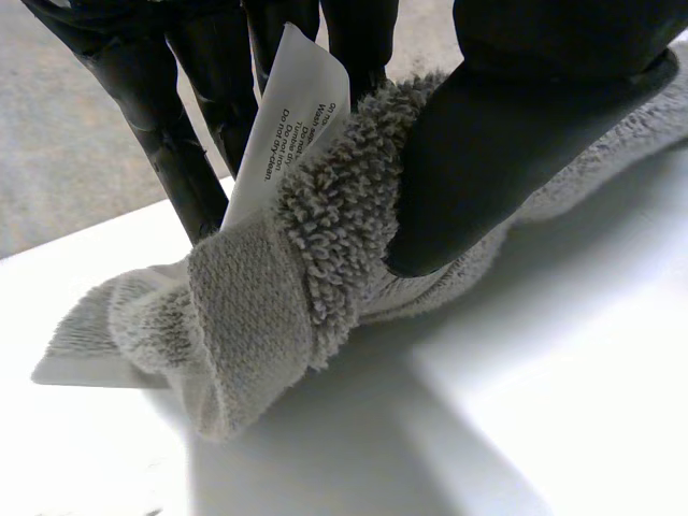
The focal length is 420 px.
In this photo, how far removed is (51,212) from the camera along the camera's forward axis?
2.022ft

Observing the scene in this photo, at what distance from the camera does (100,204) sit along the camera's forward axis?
63.5 cm

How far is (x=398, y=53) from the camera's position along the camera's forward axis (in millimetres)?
715

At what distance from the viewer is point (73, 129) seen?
59.2cm

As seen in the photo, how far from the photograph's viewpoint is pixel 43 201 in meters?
0.608

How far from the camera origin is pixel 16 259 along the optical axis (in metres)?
0.592

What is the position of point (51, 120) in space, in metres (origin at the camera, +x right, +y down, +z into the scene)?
(-0.408, -0.195, 0.580)

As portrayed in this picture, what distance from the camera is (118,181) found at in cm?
63.4

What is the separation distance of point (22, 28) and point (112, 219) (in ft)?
0.864

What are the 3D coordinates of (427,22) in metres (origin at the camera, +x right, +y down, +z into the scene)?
(0.140, -0.409, 0.715)

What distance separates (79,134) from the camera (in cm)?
59.6

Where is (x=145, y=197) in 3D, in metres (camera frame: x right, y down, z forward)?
(-0.310, -0.100, 0.654)

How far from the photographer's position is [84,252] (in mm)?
555
